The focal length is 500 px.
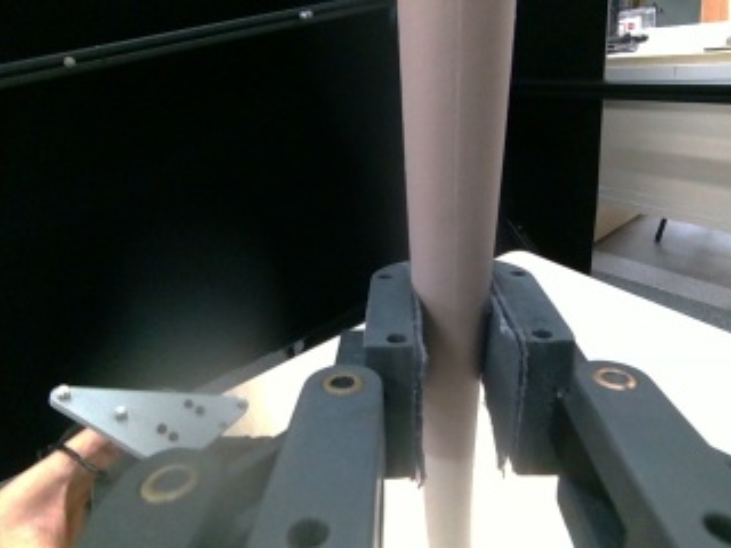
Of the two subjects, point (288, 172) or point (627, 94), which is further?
point (288, 172)

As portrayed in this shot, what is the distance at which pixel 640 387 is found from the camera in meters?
0.066

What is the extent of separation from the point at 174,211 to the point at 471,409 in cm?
125.0

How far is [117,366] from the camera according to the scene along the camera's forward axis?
131.1 centimetres

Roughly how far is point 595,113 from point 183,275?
3.665ft

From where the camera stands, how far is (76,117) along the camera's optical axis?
1.086 metres

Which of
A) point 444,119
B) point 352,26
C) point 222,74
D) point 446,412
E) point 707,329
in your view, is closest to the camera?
point 444,119

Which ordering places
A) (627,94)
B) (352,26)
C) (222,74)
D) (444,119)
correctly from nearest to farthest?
(444,119), (627,94), (222,74), (352,26)

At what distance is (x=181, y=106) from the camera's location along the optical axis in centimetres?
117.2

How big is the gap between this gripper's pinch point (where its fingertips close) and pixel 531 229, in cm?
148.3

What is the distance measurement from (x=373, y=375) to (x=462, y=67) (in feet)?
0.150

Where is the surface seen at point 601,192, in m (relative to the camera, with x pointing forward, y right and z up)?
(1.670, 0.825, 0.283)

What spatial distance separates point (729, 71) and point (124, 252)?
60.10 inches

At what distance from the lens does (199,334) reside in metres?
1.390

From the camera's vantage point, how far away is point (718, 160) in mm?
1302

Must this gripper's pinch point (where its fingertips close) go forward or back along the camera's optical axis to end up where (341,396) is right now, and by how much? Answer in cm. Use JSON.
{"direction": "back", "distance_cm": 4.2}

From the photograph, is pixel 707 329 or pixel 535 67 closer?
pixel 707 329

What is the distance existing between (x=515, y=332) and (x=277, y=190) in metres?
1.323

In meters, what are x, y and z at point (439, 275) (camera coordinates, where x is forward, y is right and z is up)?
(0.087, 0.013, 0.000)

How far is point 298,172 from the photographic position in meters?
1.365

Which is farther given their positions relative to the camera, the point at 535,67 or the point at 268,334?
the point at 268,334

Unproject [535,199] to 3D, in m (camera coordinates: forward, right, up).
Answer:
(1.444, 0.508, 0.221)

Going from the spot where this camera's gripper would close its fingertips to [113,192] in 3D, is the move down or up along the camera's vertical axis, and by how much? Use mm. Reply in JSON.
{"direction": "up", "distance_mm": 190}

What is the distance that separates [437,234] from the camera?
0.270ft

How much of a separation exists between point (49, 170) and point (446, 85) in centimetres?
124.6

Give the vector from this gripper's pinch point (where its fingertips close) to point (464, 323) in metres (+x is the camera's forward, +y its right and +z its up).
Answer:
(-0.020, 0.001, -0.003)

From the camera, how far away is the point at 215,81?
1.188 metres
